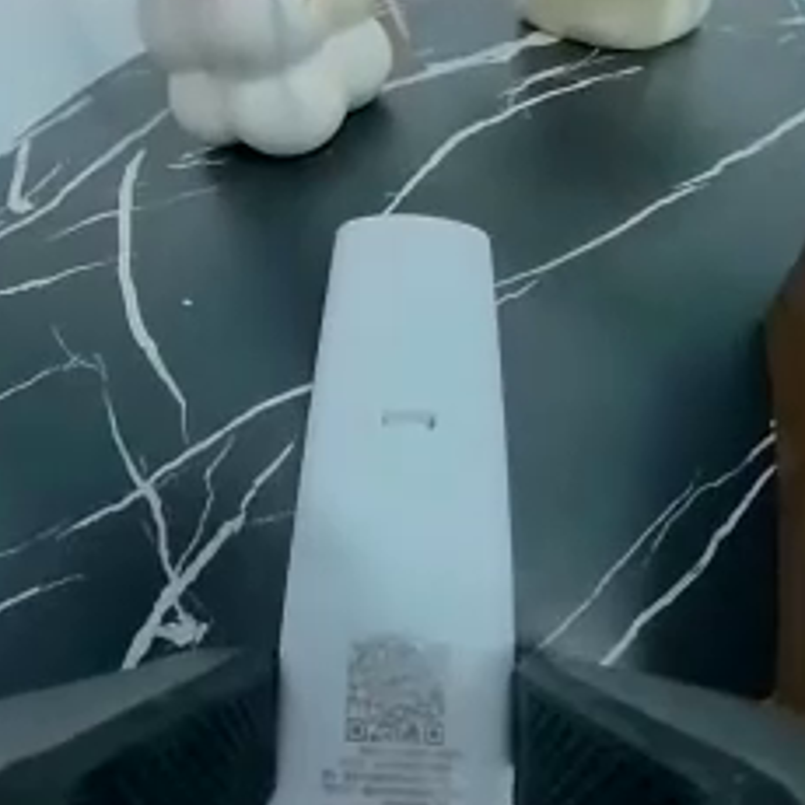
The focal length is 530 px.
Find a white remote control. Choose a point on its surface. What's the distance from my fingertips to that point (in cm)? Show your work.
Where the fingertips would meet: pixel (366, 649), depth ~ 10.7 cm
White remote control: pixel (407, 526), depth ~ 10.5 cm
Ahead = object depth - fingertip depth = 10.5 - 10.7 = -0.2 cm
Right of the fingertips ~ 0.9 cm
Down from the fingertips ~ -2.8 cm
Straight-line distance = sqrt(ahead**2 + right**2 + down**2) = sqrt((-0.2)**2 + 0.9**2 + (-2.8)**2) = 2.9 cm
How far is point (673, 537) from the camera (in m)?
0.13
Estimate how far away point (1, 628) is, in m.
0.14
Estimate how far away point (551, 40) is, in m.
0.27
